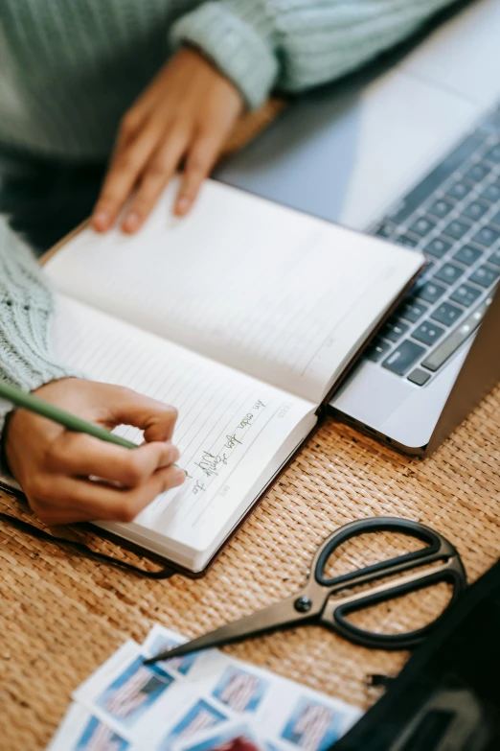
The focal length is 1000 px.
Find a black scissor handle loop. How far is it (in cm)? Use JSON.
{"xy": [384, 566], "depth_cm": 51.0}
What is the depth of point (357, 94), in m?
0.737
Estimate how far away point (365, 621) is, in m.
0.500
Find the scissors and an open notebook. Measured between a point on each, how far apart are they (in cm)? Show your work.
Scissors: at (349, 599), depth ≈ 50.3 cm
Open notebook: at (223, 342), depth ≈ 58.0 cm
Difference in the image plane ≈ 14.7 cm
Depth difference = 58.0 − 50.3 = 7.7 cm
Straight-line distance = √(difference in the image plane² + depth difference²) = √(14.7² + 7.7²) = 16.6 cm
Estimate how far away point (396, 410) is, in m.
0.556
